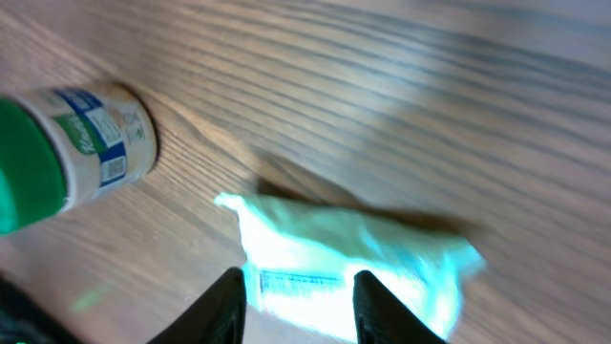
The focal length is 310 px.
Work out how far the gripper fingertips are from the teal packet. (in centimetres) No need to be exact.
6
Work out how far the gripper fingertips are from the small jar. (in centimetres) No need to be exact.
14
Work out how far the gripper fingertips are from the green lid. (in centimetres) No need to be exact.
13
